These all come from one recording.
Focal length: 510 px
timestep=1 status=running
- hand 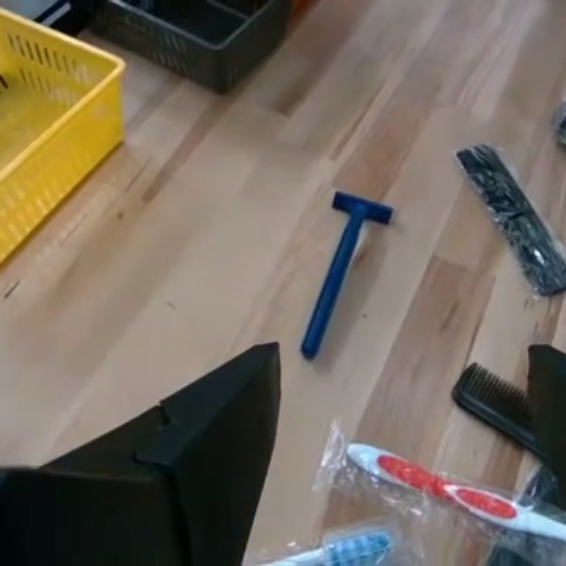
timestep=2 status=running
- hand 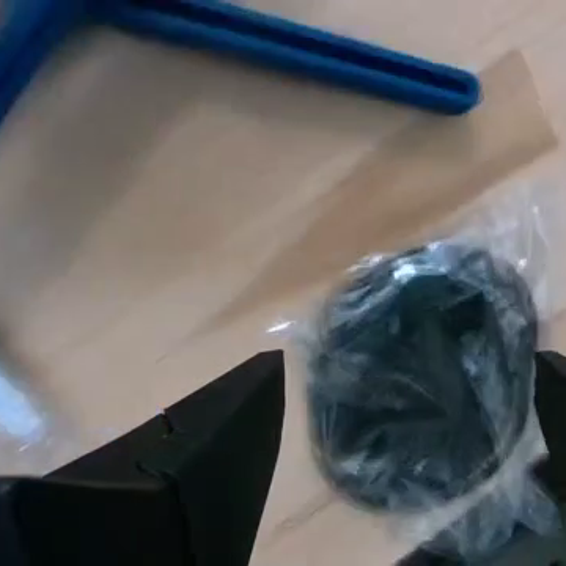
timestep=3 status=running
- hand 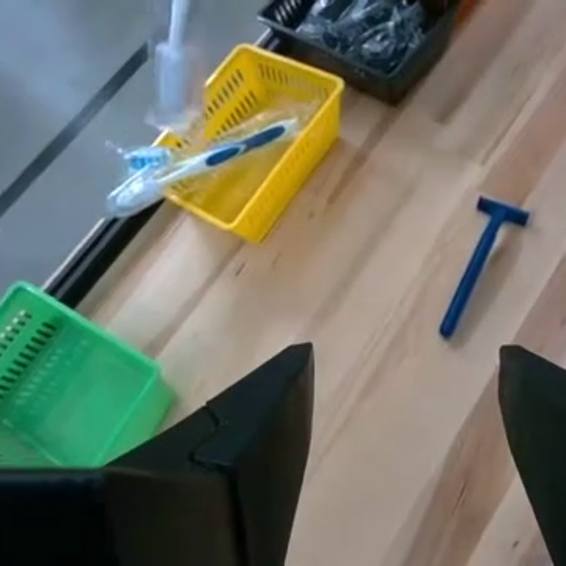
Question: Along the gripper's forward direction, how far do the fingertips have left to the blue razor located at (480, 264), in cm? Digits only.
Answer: 25.7

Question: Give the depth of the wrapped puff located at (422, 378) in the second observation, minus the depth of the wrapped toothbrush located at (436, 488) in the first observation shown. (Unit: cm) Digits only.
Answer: -10.0

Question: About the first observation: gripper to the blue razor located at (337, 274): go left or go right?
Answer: left

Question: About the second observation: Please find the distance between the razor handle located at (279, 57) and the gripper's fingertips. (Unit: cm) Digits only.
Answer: 7.6

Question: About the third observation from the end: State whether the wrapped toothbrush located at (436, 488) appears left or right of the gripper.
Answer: right

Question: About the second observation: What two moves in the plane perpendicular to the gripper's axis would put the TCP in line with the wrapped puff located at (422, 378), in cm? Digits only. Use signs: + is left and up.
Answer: -0.9, -2.4

